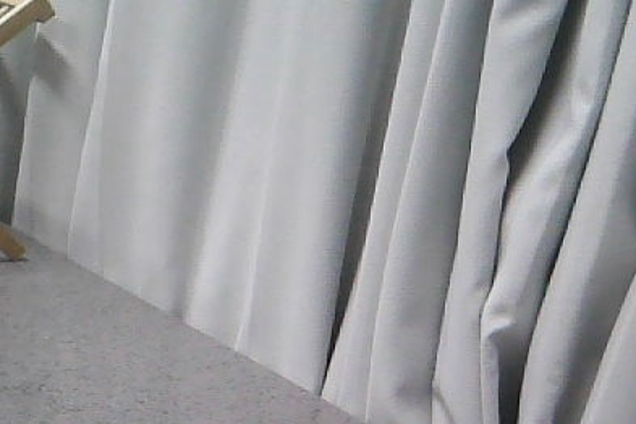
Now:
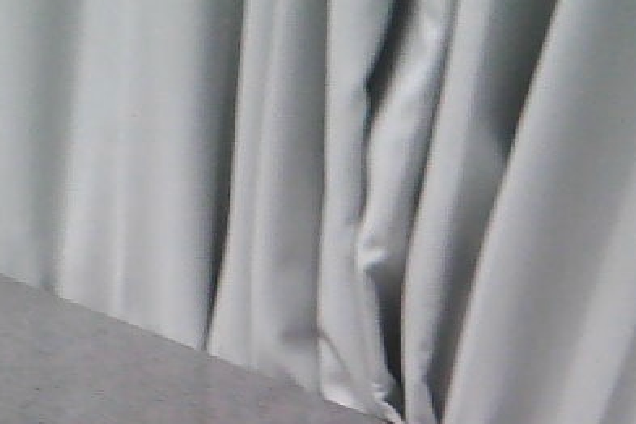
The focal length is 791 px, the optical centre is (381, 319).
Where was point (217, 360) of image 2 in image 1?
[332, 407]
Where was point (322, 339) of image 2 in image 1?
[437, 399]
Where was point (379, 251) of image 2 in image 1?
[506, 319]
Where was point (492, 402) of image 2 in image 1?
out of view
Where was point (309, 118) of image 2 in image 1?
[451, 182]
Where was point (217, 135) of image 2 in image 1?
[357, 188]
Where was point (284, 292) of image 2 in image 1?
[404, 346]
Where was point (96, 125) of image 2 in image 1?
[242, 167]
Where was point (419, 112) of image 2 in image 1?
[565, 187]
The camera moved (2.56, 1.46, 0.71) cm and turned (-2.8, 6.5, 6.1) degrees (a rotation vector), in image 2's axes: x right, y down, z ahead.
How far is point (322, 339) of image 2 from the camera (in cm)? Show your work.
Same point in image 1: (437, 399)
Lens distortion: small
Without the rotation = (437, 399) rotated by (2.8, -6.5, -6.1) degrees = (353, 358)
Disparity in x = 353 - 322 = 31 px
Pixels from centre = 353 - 381 = -28 px
Depth = (focal length * move right - pixels from centre * move ahead) / disparity = (791 * 2.56 - (-28) * 0.71) / 31 = (2024.96 - (-19.88)) / 31 = 2044.84 / 31 = 66.0 cm
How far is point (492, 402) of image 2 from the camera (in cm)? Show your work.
Same point in image 1: out of view, so can't triangulate
Estimated depth ~ 58.1 cm
